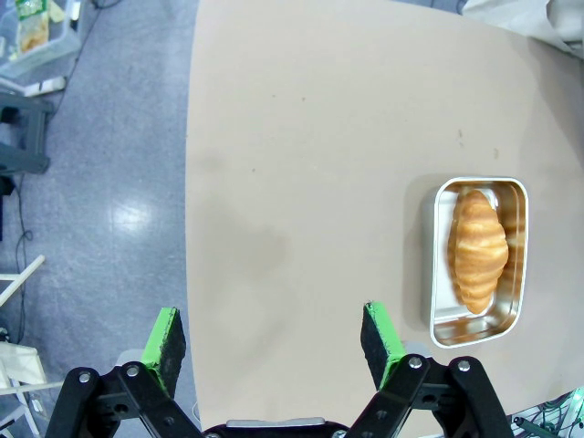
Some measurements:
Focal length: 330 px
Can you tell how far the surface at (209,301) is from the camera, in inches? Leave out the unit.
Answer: 14.6
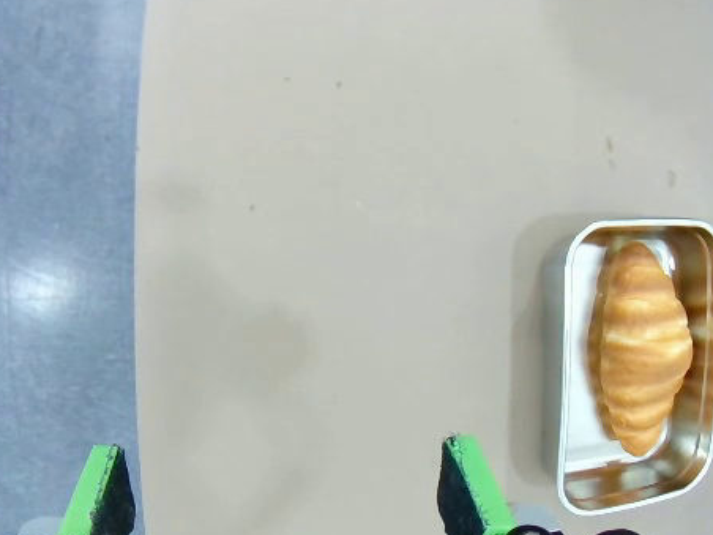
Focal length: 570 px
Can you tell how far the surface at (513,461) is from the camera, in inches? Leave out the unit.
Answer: 14.9
